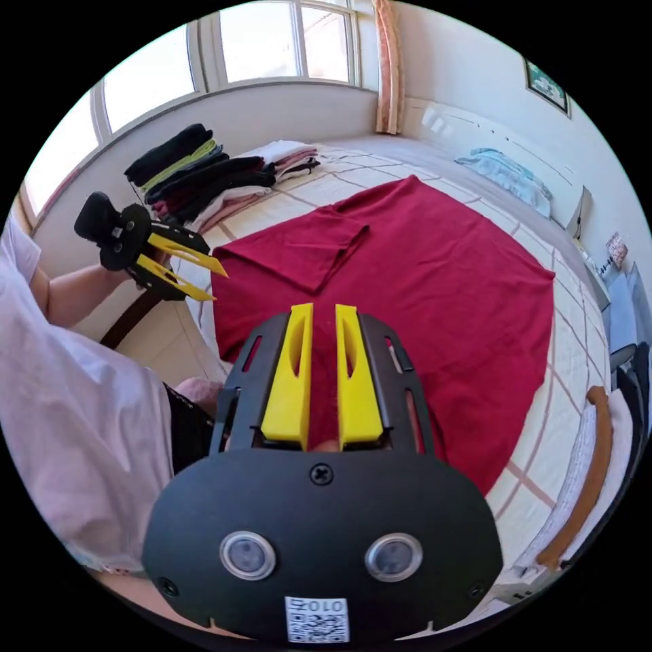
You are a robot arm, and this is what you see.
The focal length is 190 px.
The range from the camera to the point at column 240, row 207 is 0.421 meters.
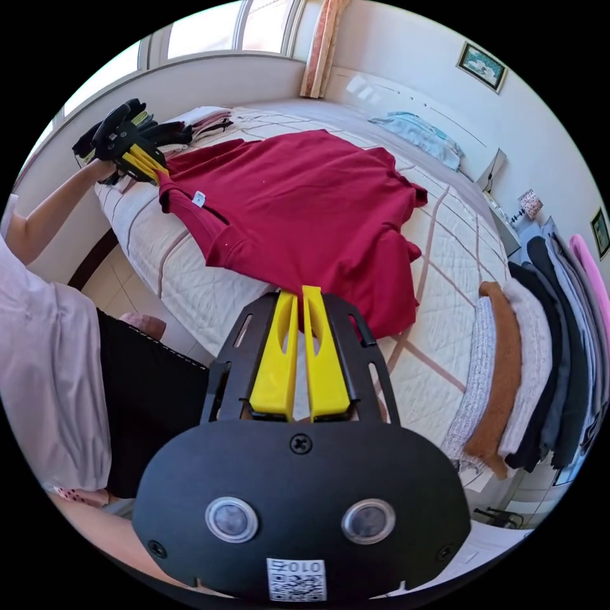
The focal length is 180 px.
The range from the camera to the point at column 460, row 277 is 0.333 meters.
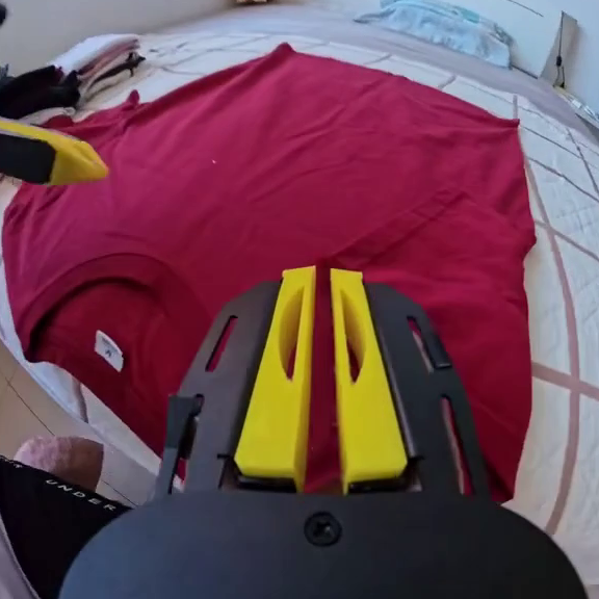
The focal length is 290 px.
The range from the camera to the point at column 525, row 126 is 0.477 meters.
